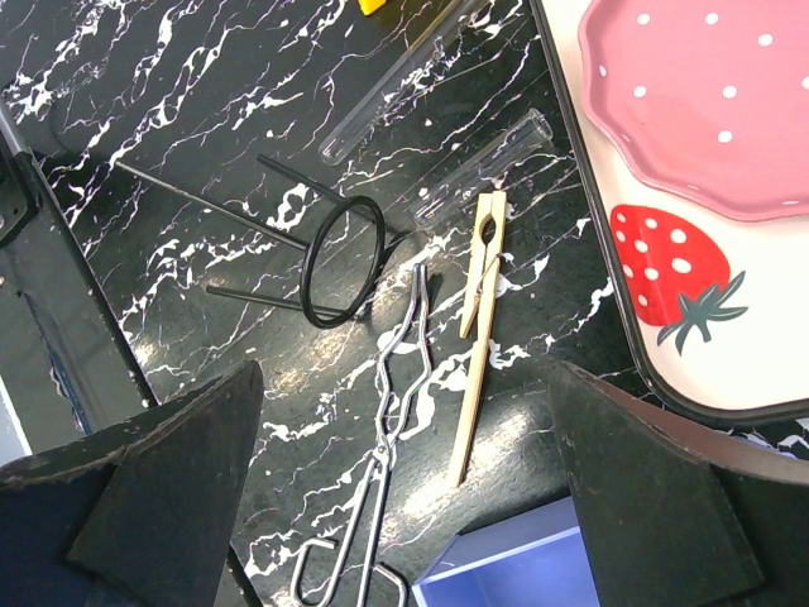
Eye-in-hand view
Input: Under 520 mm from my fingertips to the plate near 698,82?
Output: yes
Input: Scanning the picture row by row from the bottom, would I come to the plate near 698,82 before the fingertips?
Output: no
